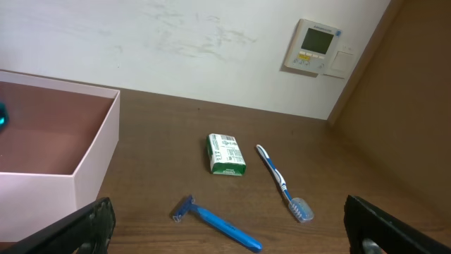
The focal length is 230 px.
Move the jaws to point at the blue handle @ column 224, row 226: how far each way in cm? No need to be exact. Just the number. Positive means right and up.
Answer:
(+0, -16)
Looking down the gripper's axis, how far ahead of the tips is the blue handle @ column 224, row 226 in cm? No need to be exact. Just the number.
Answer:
13
